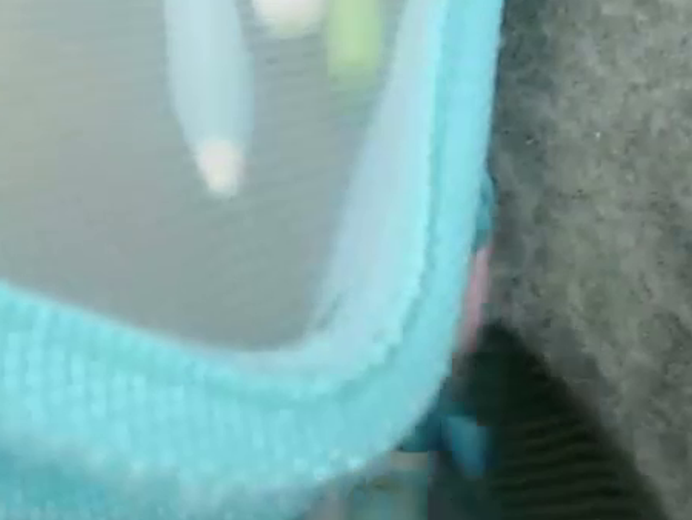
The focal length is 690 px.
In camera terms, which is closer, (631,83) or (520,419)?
(520,419)

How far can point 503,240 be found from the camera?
0.459 ft

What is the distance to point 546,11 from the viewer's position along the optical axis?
15.0 centimetres

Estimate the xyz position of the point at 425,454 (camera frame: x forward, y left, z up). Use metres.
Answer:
(0.120, -0.014, -0.033)

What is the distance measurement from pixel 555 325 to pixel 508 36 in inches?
2.48

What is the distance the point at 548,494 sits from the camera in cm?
9.6

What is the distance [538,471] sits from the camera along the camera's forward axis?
100mm

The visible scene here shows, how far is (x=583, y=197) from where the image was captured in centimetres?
14.3

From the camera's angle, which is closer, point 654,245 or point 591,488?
point 591,488

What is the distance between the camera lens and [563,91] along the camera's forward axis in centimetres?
14.7

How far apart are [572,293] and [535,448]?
45 mm

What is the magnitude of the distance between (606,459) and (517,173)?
0.208ft

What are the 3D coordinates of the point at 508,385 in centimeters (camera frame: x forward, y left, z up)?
(12.0, -2.8, -2.2)

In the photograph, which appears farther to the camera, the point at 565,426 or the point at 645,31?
the point at 645,31

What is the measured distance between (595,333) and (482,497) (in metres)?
0.055

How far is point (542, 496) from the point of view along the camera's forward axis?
0.096m

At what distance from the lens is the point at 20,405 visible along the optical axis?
0.226 feet

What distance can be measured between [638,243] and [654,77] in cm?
3.8

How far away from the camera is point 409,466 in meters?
0.120

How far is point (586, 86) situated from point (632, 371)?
0.199ft

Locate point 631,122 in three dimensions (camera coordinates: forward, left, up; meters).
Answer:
(0.147, -0.062, 0.030)
